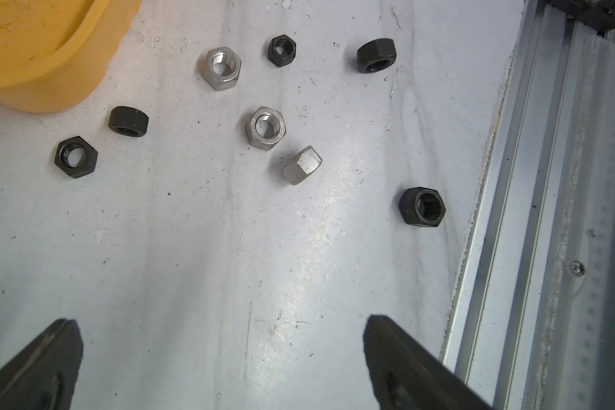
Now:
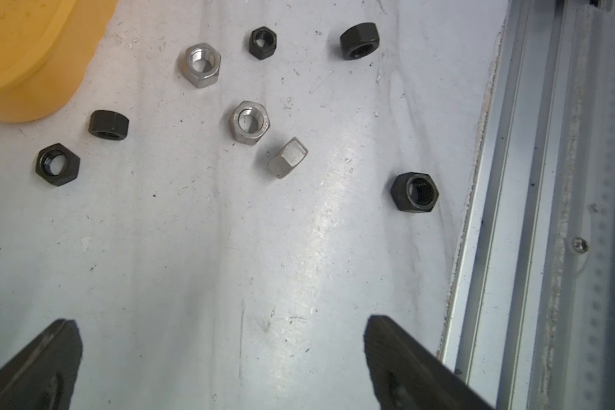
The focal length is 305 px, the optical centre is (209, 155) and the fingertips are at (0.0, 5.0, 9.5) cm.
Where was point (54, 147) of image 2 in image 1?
[73, 140]
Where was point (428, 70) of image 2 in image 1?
[440, 89]
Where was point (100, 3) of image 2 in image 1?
[128, 1]
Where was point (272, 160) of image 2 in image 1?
[287, 167]
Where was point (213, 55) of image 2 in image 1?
[234, 59]
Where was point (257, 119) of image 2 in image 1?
[274, 125]
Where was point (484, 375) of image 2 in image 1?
[480, 389]
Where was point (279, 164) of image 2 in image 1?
[294, 170]
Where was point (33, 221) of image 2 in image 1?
[48, 211]
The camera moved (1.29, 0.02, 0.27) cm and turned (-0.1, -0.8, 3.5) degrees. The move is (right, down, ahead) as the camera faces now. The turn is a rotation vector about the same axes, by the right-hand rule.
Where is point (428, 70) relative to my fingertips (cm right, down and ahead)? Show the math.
Same point in image 1: (440, 89)
Lens distortion: small
With the camera's turn undone = (440, 89) rotated by (0.1, 0.8, -3.5) degrees = (442, 73)
Shift in x = 442 - 428 = 14 px
Pixels from centre = 442 - 209 = 233 px
Depth = (focal length * move right - pixels from centre * move ahead) / shift = (305 * 1.29 - 233 * 0.27) / 14 = (393.45 - 62.91) / 14 = 330.54 / 14 = 23.6 cm
Right of the camera ≈ 17.0 cm
Down from the camera ≈ -6.1 cm
Offset = (right, down, depth) - fingertips = (17.0, -6.1, 23.6) - (0.0, 5.0, 9.5) = (17.0, -11.1, 14.1) cm
If I closed now, would that point be between the fingertips? no
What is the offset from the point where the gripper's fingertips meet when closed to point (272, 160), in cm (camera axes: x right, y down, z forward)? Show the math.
Same point in image 1: (287, 167)
Lens distortion: small
With the camera's turn undone = (287, 167) rotated by (0.1, 0.8, -3.5) degrees = (292, 162)
Shift in x = 292 - 272 = 20 px
Pixels from centre = 292 - 209 = 83 px
Depth = (focal length * move right - pixels from centre * move ahead) / shift = (305 * 1.29 - 83 * 0.27) / 20 = (393.45 - 22.41) / 20 = 371.04 / 20 = 18.6 cm
Right of the camera = (x - centre x) * depth / focal length = (272 - 209) * 18.6 / 305 = 3.8 cm
Down from the camera = (y - centre y) * depth / focal length = (160 - 155) * 18.6 / 305 = 0.3 cm
Offset = (right, down, depth) - fingertips = (3.8, 0.3, 18.6) - (0.0, 5.0, 9.5) = (3.8, -4.7, 9.1) cm
If I closed now, would that point be between the fingertips? no
